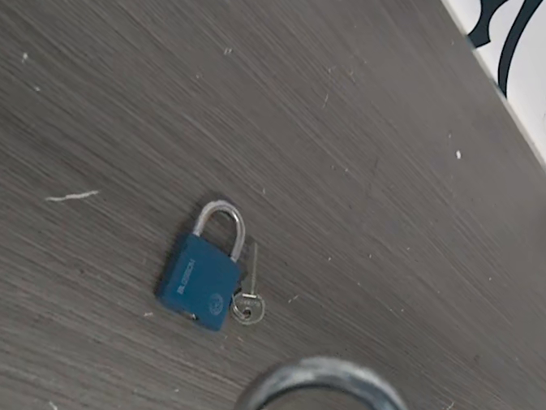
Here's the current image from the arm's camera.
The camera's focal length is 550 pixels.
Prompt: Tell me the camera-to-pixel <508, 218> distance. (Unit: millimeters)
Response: 562 millimeters

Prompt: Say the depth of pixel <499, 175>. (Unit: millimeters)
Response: 558 millimeters

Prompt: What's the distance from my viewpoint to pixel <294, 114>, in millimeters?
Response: 359 millimeters

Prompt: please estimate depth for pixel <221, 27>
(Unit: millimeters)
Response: 329 millimeters

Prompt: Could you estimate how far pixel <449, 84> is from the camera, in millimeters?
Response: 504 millimeters

